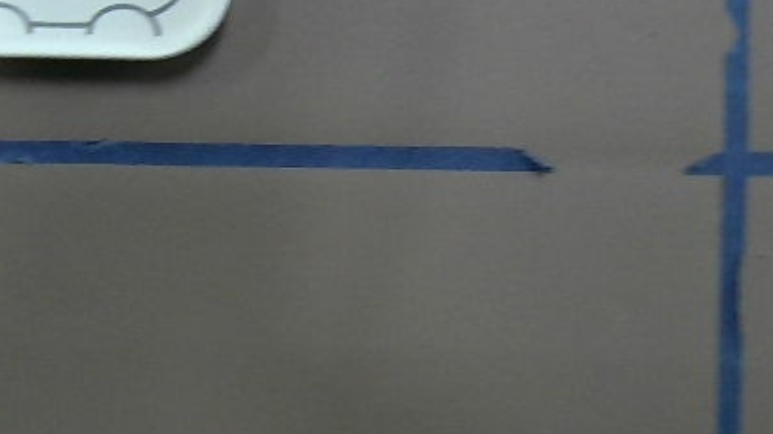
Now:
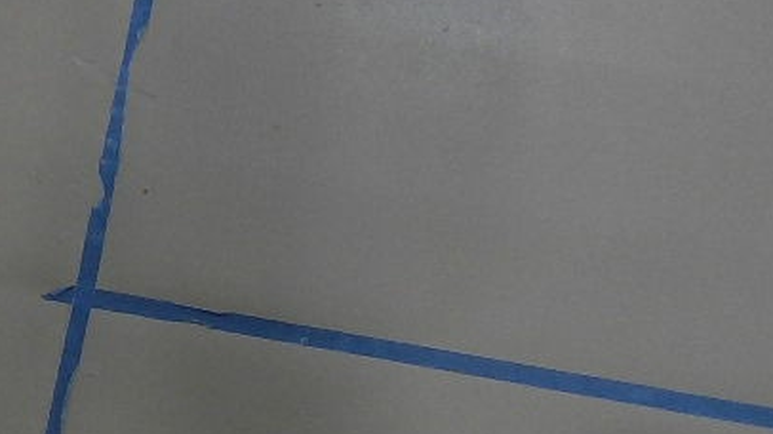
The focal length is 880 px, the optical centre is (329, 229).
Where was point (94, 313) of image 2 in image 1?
[752, 181]
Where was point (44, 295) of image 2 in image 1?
[684, 170]
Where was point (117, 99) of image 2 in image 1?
out of view
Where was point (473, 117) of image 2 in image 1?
out of view
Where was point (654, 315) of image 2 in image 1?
out of view
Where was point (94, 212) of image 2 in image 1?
[729, 59]
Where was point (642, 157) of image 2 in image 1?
out of view
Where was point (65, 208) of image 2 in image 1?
[692, 59]
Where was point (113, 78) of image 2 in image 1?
out of view
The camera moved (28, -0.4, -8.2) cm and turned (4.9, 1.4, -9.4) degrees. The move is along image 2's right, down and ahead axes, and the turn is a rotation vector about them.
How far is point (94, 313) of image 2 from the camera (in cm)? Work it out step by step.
Same point in image 1: (752, 181)
Lens distortion: small
With the camera's turn undone = (752, 181) rotated by (-4.9, -1.4, 9.4) degrees = (723, 323)
Shift in x = 723 - 94 = 629 px
Pixels from centre = 723 - 329 = 394 px
Depth = (focal length * move right - pixels from centre * move ahead) / shift = (880 * 28 - 394 * (-8.2)) / 629 = (24640 - (-3230.8)) / 629 = 27870.8 / 629 = 44.3 cm
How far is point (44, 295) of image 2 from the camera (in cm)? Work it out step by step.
Same point in image 1: (684, 170)
Lens distortion: small
With the camera's turn undone = (684, 170) rotated by (-4.9, -1.4, 9.4) degrees = (658, 302)
Shift in x = 658 - 44 = 614 px
Pixels from centre = 658 - 329 = 329 px
Depth = (focal length * move right - pixels from centre * move ahead) / shift = (880 * 28 - 329 * (-8.2)) / 614 = (24640 - (-2697.8)) / 614 = 27337.8 / 614 = 44.5 cm
